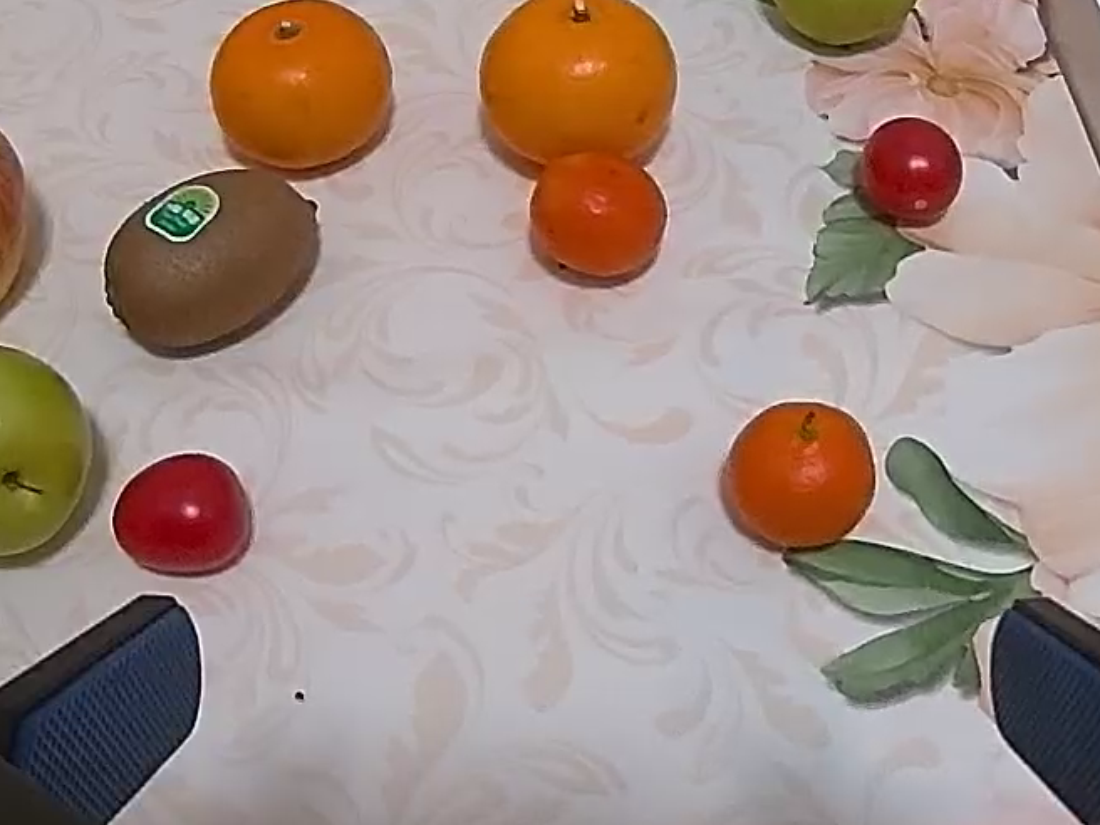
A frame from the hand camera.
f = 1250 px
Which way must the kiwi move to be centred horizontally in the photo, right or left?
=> right
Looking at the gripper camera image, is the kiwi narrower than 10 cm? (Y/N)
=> Y
